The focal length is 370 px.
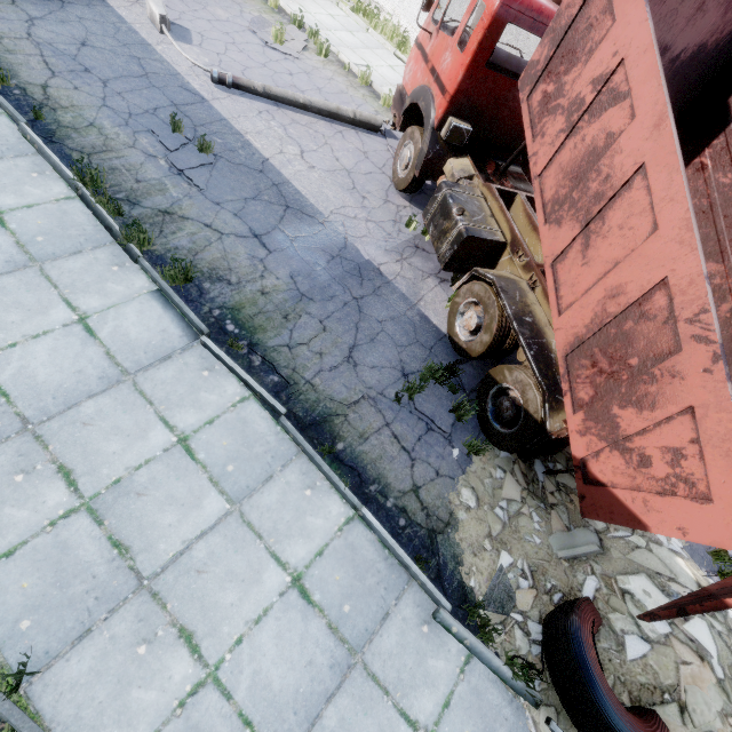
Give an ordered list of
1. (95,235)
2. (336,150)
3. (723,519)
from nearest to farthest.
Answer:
1. (723,519)
2. (95,235)
3. (336,150)

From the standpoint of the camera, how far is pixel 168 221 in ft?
18.8

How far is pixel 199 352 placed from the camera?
482 cm

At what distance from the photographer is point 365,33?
13.0 meters

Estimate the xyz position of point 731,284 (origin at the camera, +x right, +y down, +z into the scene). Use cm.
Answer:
(516, -115, 516)

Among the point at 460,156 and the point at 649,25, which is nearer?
the point at 649,25

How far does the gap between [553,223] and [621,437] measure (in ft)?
8.29

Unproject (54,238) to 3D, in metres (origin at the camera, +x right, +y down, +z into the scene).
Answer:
(-4.18, -1.71, 4.91)

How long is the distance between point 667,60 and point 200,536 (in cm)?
845

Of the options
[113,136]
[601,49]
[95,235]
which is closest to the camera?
[601,49]

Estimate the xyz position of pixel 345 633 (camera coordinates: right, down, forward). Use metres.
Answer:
(-0.21, 2.80, 3.84)

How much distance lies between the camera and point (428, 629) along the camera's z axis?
413cm

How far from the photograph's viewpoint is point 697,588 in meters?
4.73

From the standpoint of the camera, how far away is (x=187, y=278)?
519 centimetres

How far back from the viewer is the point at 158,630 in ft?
11.0

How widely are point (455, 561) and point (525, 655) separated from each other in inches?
49.1

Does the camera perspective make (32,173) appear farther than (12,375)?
Yes

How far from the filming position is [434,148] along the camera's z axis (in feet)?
23.2

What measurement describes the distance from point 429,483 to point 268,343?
300 cm

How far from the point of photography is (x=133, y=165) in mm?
6059

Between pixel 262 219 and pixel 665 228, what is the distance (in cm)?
571

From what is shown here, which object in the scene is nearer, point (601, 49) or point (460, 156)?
point (601, 49)

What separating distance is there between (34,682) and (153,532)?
49.4 inches
